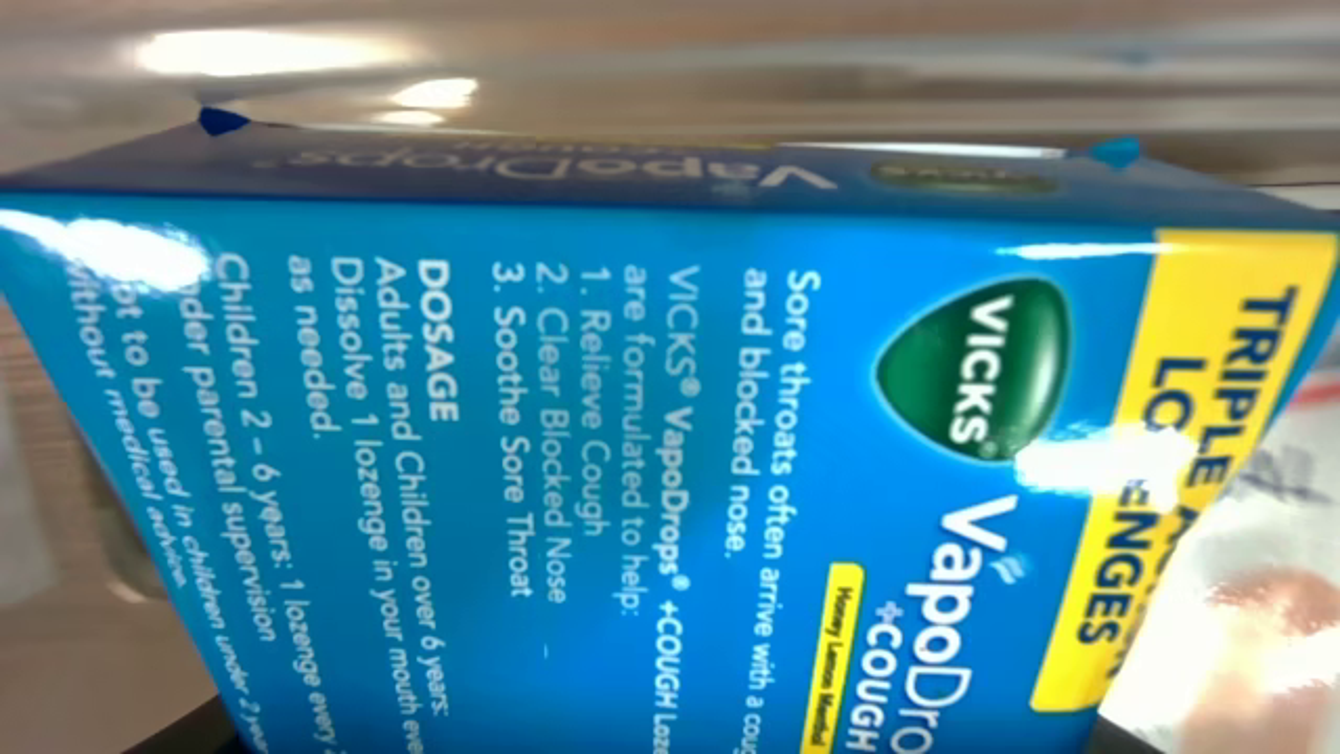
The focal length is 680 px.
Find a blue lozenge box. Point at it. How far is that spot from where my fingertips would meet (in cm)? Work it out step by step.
Where the fingertips would meet: at (662, 624), depth ≈ 9.5 cm
Blue lozenge box: at (662, 449), depth ≈ 4.6 cm
Ahead = object depth - fingertip depth = 4.6 - 9.5 = -4.9 cm
Right of the fingertips ≈ 0.0 cm
Down from the fingertips ≈ -3.0 cm
Distance = sqrt(ahead^2 + right^2 + down^2) = sqrt((-4.9)^2 + 0.0^2 + (-3.0)^2) = 5.7 cm
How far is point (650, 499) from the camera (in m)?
0.047
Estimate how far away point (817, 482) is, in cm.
4.6
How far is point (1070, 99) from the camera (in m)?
0.112
